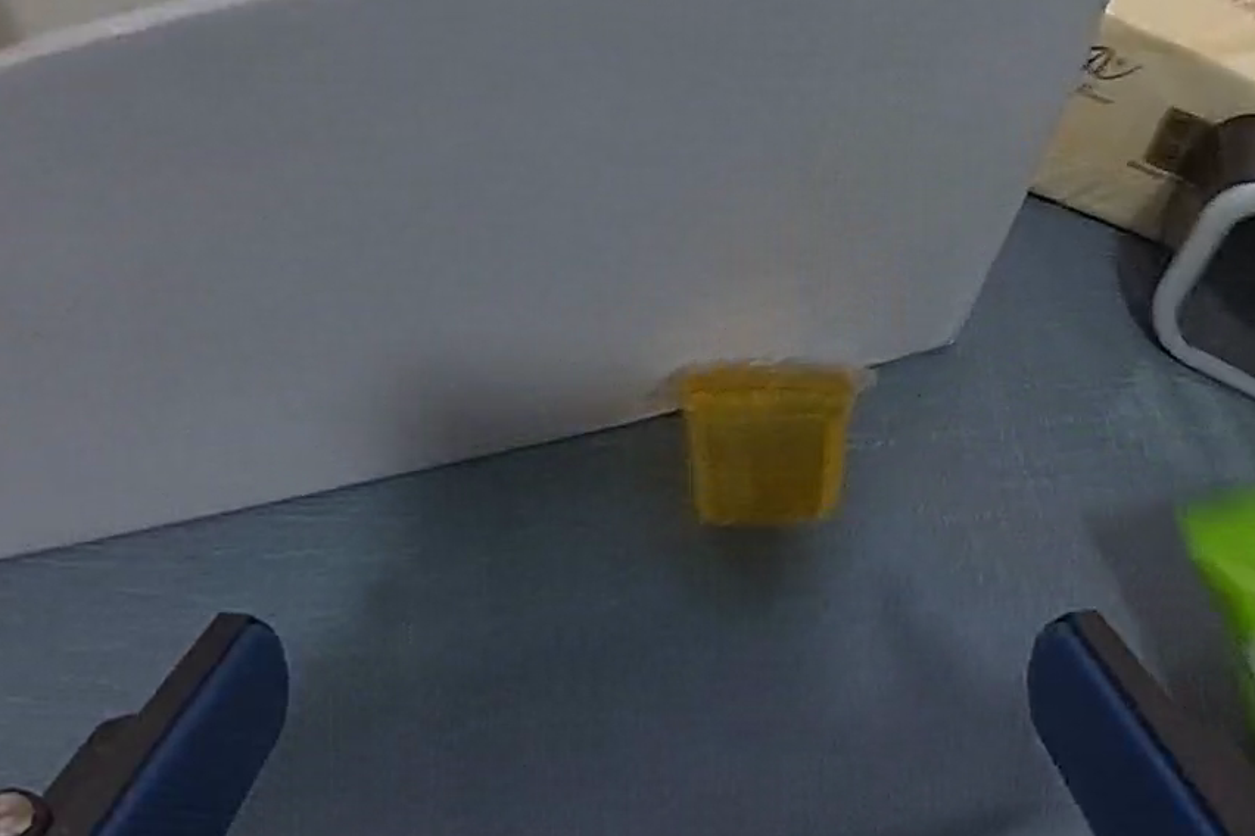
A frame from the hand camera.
Q: Tell me: the small yellow jelly cup near (762, 451) or the open white box near (324, 221), which is nearer the camera?
1) the open white box
2) the small yellow jelly cup
A: 1
Q: Estimate the distance from the camera to the blue cloth-covered table near (532, 813).
1) 6 inches
2) 4 inches
3) 2 inches
4) 1 inch
A: 1
Q: I'm wondering whether the small yellow jelly cup near (762, 451) is less wide than 0.6 inches.
1) No
2) Yes
A: 1
